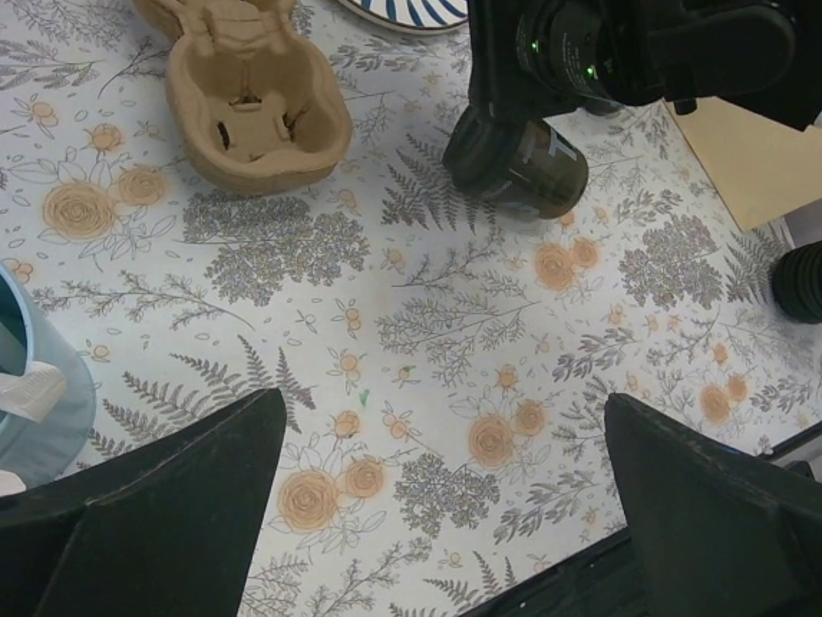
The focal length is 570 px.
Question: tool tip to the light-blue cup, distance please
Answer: 7.8 inches from the fingertips.

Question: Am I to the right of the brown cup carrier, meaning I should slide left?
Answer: yes

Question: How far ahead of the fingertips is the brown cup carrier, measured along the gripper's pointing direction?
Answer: The brown cup carrier: 11.9 inches.

